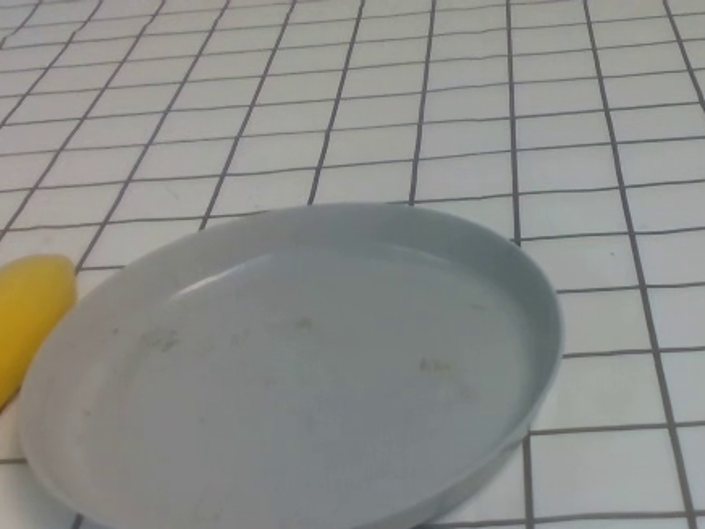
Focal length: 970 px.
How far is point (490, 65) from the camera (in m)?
0.530
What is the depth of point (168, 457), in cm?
31.4
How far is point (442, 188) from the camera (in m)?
0.434
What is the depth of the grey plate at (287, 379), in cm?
31.3
